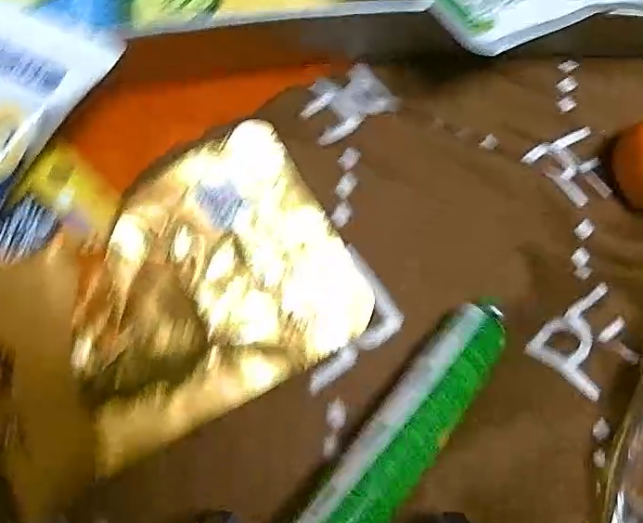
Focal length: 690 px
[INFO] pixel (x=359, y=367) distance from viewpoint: 6.7in
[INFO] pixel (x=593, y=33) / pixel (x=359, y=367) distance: 5.3in
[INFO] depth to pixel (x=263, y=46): 7.5in
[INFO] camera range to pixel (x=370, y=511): 5.5in
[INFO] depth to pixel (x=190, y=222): 6.7in
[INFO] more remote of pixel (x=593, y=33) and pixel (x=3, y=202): pixel (x=593, y=33)
